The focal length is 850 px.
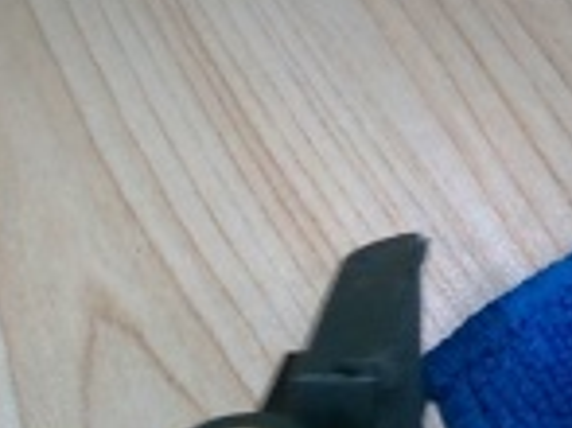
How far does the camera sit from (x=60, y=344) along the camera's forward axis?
12.4 centimetres

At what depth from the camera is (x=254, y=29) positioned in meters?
0.15

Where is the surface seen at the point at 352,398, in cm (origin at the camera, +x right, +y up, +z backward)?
(0.6, -1.5, -7.0)

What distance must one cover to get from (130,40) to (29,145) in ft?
0.08

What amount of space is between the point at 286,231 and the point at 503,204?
0.03 metres

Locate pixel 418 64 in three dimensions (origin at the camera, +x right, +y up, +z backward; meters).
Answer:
(0.022, 0.024, -0.137)

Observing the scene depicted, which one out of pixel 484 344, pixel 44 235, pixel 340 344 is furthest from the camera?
pixel 44 235

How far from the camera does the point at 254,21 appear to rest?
0.15 m

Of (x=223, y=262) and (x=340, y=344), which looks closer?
(x=340, y=344)

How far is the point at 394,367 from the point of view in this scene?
72 mm

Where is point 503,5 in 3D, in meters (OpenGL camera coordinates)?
(0.037, 0.035, -0.140)

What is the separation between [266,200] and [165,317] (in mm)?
22

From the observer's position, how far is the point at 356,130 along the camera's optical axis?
5.22 inches

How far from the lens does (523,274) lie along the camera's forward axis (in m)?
0.12

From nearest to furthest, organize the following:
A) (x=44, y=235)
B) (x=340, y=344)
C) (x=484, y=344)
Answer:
(x=340, y=344) < (x=484, y=344) < (x=44, y=235)

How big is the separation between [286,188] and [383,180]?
0.048ft

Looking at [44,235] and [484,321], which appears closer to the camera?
[484,321]

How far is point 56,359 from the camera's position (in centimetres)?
12.3

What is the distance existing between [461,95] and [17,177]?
2.70 inches

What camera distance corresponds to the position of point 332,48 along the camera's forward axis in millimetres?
142

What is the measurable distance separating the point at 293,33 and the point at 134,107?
0.092 feet

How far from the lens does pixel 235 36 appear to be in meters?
0.15

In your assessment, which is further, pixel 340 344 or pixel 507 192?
pixel 507 192
